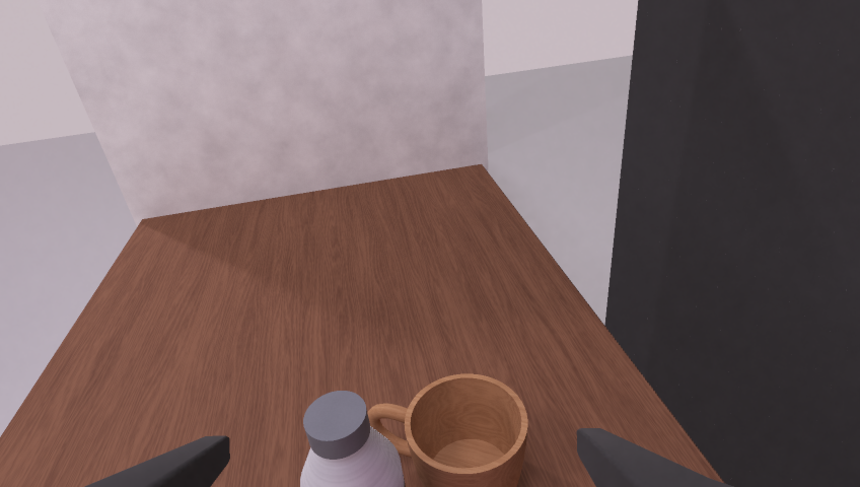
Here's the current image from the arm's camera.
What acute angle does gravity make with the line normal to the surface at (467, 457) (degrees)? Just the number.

0

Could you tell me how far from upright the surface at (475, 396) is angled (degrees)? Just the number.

5

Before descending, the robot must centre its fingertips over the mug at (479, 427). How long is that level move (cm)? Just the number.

12.7

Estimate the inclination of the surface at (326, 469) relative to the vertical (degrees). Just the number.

25

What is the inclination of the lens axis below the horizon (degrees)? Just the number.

31

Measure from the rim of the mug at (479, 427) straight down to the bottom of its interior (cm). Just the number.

5.7

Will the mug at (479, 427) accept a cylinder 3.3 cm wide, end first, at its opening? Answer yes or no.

yes

